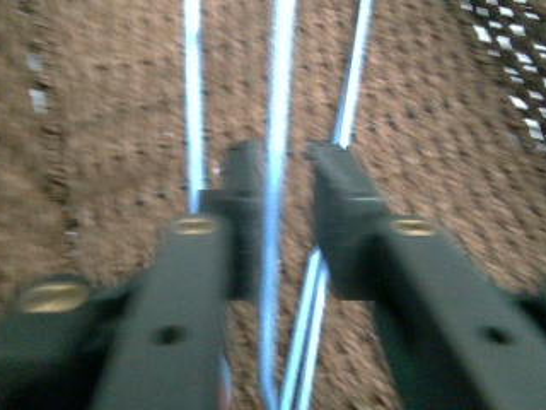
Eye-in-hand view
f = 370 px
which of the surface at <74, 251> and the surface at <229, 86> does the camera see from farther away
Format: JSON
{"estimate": "surface at <229, 86>"}

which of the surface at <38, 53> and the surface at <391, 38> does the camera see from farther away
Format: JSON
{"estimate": "surface at <391, 38>"}

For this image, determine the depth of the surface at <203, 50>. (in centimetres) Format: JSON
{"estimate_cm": 20.2}

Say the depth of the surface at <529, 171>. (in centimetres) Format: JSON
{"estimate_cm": 20.8}

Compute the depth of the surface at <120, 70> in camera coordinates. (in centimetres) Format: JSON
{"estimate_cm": 19.2}

